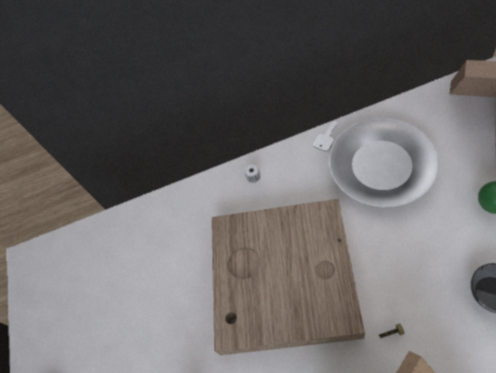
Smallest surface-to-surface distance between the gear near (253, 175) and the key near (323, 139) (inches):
3.4
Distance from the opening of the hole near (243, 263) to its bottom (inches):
0.2
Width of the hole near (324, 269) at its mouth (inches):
0.9
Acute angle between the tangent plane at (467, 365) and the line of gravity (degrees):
90
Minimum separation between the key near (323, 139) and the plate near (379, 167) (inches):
0.5
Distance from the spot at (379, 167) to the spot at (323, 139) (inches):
3.5
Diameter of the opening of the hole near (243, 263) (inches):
1.6
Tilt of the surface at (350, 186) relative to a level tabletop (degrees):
19
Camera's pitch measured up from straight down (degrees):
32
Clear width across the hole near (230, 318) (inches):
0.5
